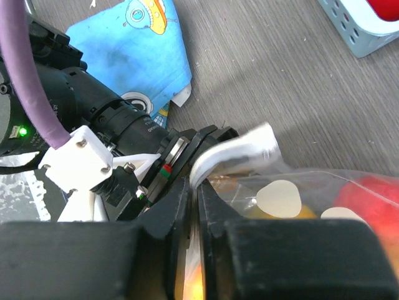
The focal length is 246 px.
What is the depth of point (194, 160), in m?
0.148
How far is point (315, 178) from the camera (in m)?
0.235
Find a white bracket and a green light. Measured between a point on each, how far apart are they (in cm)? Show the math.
White bracket: pixel (75, 159), depth ≈ 10.5 cm
Green light: pixel (23, 132), depth ≈ 12.4 cm
Difference across the image ≈ 3.8 cm
Depth difference = 12.4 − 10.5 = 1.9 cm
Total distance = √(difference across the image² + depth difference²) = √(3.8² + 1.9²) = 4.2 cm
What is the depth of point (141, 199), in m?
0.121
